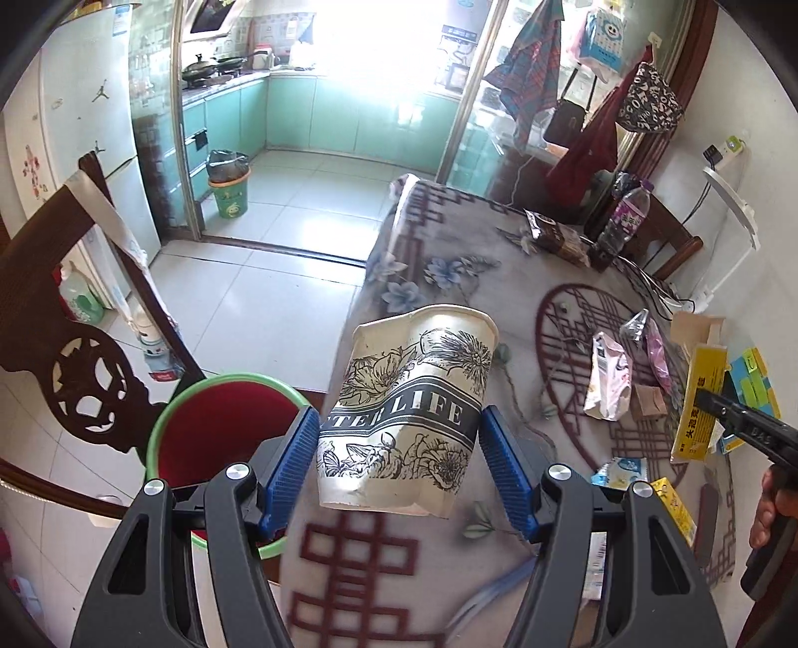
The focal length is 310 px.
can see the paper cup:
yes
